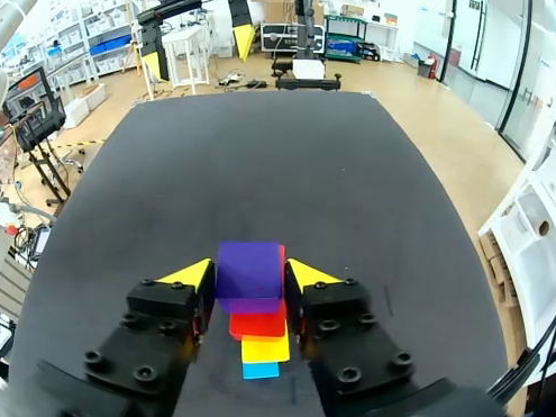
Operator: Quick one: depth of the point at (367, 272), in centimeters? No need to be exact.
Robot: Close to 26 cm.
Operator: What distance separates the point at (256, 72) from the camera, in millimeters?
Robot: Looks like 2707 mm.
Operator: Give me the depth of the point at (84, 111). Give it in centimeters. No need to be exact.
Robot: Looks like 197 cm.
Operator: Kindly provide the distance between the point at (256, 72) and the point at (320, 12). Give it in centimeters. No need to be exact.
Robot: 151 cm or so.
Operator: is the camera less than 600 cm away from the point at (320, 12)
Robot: Yes
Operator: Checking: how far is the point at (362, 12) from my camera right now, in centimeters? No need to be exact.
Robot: It's roughly 298 cm from the lens.
